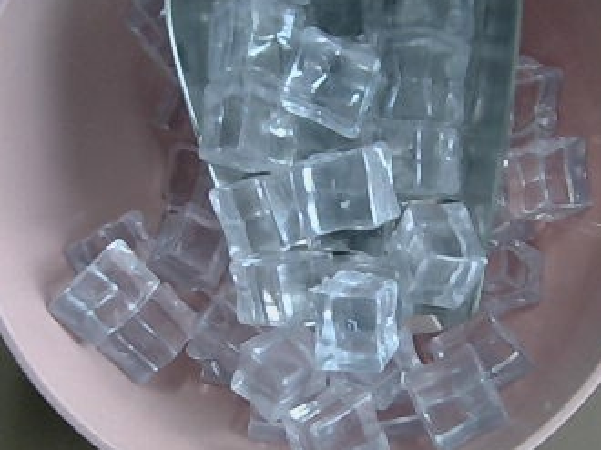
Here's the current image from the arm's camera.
viewer distance to point (x=534, y=195): 28 cm.
distance camera to point (x=529, y=192): 28 cm.
distance from camera to point (x=259, y=237): 25 cm.
depth of point (x=117, y=317): 27 cm.
far object point (x=162, y=110) vs point (x=314, y=46): Point (x=162, y=110).
camera depth of point (x=496, y=208): 24 cm.
